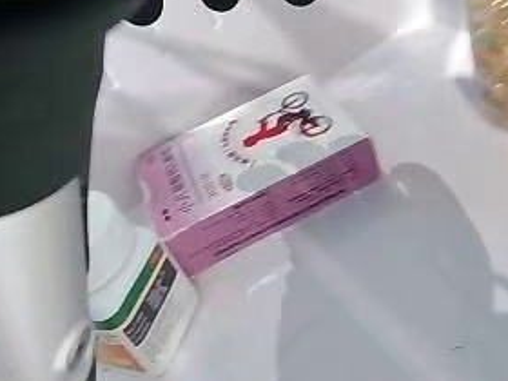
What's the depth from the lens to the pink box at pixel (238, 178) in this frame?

23.6 cm

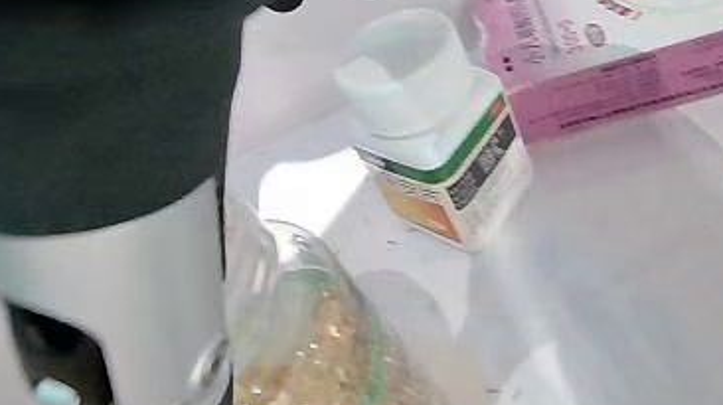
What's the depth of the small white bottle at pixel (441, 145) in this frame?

16.8 cm

